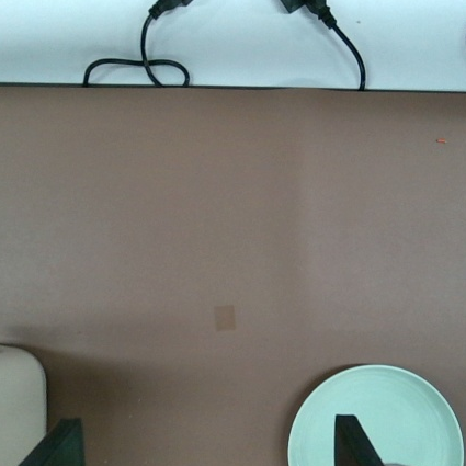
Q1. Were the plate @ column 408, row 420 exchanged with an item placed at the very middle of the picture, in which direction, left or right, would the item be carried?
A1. right

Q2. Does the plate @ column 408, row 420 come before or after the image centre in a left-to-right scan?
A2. after

